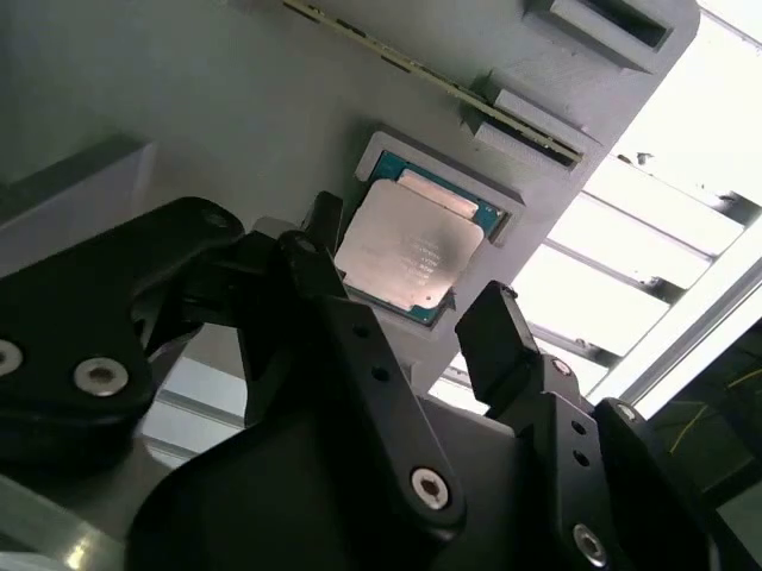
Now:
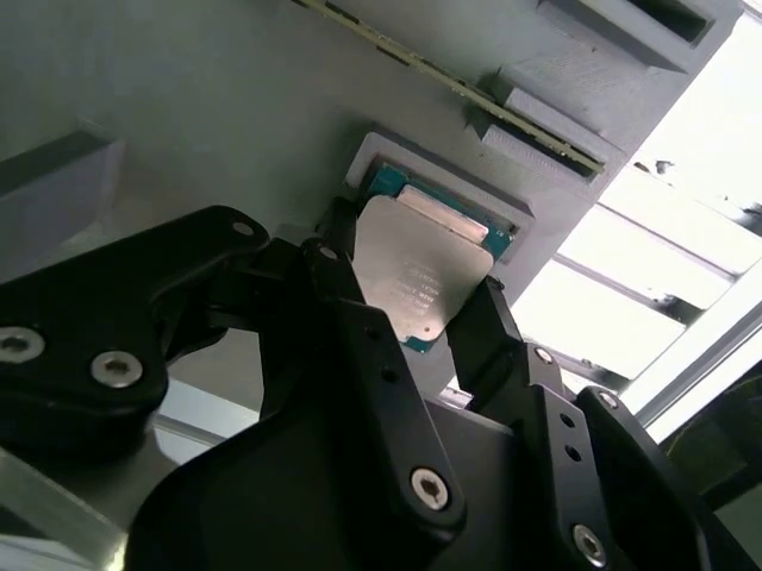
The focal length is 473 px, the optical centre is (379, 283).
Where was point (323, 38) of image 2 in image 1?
[333, 49]
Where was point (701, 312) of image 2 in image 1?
[684, 291]
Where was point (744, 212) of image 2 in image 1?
[720, 199]
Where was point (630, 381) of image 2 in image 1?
[621, 358]
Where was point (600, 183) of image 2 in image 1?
[583, 173]
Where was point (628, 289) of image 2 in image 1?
[614, 271]
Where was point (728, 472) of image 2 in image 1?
[737, 466]
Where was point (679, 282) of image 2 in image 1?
[662, 264]
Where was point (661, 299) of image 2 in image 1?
[647, 281]
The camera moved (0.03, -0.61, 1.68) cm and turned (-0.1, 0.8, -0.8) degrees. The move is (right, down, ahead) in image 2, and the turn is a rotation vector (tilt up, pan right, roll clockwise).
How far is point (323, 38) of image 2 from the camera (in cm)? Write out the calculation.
In image 1: (333, 49)
Lens distortion: small
Corrected for the turn = (333, 49) rotated by (0.1, -0.8, 0.8) degrees = (330, 47)
Shift in y = 47 - 38 = 9 px, too small to triangulate
Estimated depth ≈ 13.1 cm
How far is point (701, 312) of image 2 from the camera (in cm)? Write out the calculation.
In image 1: (684, 291)
Lens distortion: small
Corrected for the turn = (684, 291) rotated by (0.1, -0.8, 0.8) degrees = (675, 294)
Shift in x = 675 - 701 = -26 px
Pixels from centre = 675 - 379 = 296 px
Depth = (focal length × move right - pixels from centre × move ahead) / shift = (473 × 0.03 - 296 × 1.68) / (-26) = (14.19 - 497.28) / (-26) = -483.09 / (-26) = 18.6 cm
